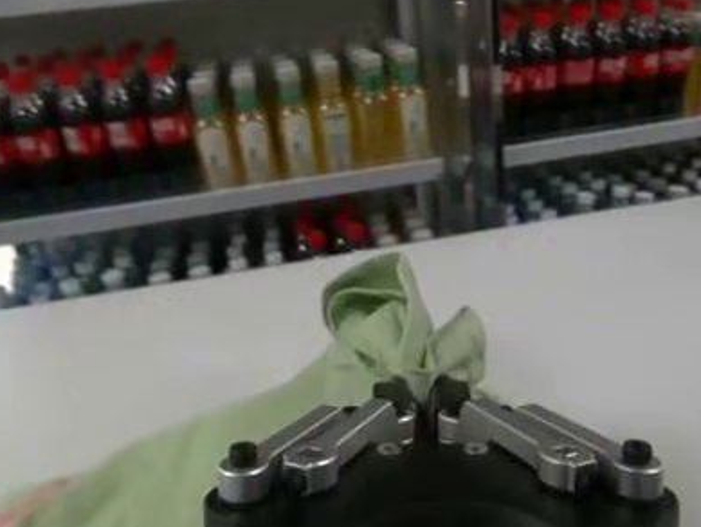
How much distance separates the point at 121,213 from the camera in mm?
1050

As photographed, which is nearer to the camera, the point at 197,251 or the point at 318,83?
the point at 318,83

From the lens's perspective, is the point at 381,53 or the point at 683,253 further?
the point at 381,53

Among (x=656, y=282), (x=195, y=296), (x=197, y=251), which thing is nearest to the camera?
(x=656, y=282)

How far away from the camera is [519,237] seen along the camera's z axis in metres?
0.571

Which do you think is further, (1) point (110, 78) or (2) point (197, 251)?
(2) point (197, 251)

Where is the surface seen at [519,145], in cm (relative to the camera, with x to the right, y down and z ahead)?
(32.3, -22.4, 109.9)

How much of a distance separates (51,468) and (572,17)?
3.593ft

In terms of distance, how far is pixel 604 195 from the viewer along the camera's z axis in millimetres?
1223

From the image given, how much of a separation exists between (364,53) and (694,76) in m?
0.676

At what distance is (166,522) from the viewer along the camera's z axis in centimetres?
30.9

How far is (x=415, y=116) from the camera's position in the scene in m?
1.078

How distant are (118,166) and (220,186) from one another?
0.176 metres

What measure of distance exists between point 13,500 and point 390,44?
0.992 m

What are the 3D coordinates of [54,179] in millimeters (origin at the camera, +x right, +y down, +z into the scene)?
(-505, -144, 1040)

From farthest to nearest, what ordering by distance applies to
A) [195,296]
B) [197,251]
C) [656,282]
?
1. [197,251]
2. [195,296]
3. [656,282]

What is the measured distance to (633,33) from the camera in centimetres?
108.7

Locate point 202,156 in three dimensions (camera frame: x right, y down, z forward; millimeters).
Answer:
(-260, -190, 1061)

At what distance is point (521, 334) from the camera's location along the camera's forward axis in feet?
1.401

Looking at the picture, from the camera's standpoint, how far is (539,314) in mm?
449

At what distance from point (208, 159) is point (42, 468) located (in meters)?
0.763

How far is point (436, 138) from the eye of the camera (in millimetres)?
1092

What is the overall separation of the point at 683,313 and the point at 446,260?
20.4 centimetres
